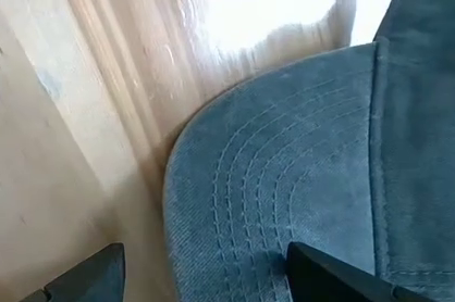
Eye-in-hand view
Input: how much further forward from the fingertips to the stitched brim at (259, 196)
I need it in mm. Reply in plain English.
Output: The axial distance from the jaws to the stitched brim at (259, 196) is 15 mm.
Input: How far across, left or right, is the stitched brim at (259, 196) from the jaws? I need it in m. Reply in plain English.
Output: I need to move sideways to line up with the stitched brim at (259, 196), and the move is 0.017 m right.
